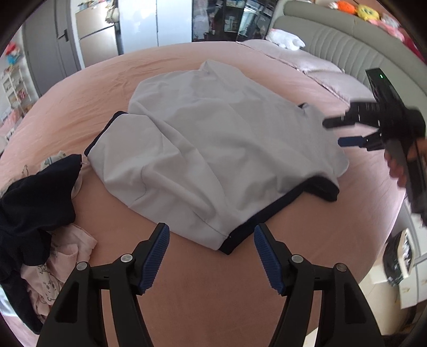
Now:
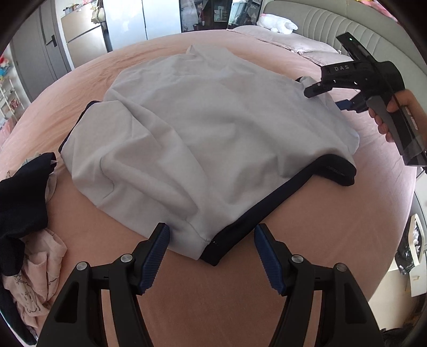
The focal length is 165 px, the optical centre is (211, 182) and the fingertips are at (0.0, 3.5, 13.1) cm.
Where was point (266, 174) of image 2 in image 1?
[267, 190]
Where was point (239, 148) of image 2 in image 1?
[248, 168]
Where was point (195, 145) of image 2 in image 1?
[214, 164]
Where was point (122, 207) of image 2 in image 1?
[153, 209]
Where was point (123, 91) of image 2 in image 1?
[147, 104]
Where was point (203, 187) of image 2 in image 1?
[221, 197]
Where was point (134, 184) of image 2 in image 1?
[170, 192]
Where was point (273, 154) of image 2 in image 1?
[273, 175]
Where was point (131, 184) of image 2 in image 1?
[165, 192]
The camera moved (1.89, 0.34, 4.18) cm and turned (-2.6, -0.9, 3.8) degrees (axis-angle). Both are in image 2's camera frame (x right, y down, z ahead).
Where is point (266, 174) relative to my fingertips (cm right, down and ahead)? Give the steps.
In image 1: (267, 190)
Lens distortion: small
Without the rotation = (267, 190) rotated by (2.6, 0.9, -3.8) degrees = (270, 179)
Parallax in y = 179 − 174 = 5 px, too small to triangulate
Depth by eye ≈ 13.8 cm
Right of the camera ≈ 4.8 cm
Down from the camera ≈ -0.7 cm
From the fingertips = (right, down, depth) − fingertips = (4.8, -0.7, 13.8) − (0.0, 3.5, 13.1) = (4.8, -4.2, 0.7) cm
Between the fingers? no
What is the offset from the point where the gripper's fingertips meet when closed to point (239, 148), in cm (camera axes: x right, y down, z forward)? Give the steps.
In image 1: (248, 168)
Lens distortion: small
Without the rotation = (248, 168) rotated by (2.6, 0.9, -3.8) degrees = (250, 158)
Parallax in x = 250 − 239 = 11 px
Pixels from centre = 250 − 211 = 39 px
Depth = (focal length × move right − pixels from centre × move ahead) / parallax = (165 × 1.89 − 39 × 4.18) / 11 = (311.85 − 163.02) / 11 = 148.83 / 11 = 13.5 cm
Right of the camera ≈ 2.4 cm
Down from the camera ≈ -2.9 cm
From the fingertips = (right, down, depth) − fingertips = (2.4, -2.9, 13.5) − (0.0, 3.5, 13.1) = (2.4, -6.4, 0.4) cm
Between the fingers? no
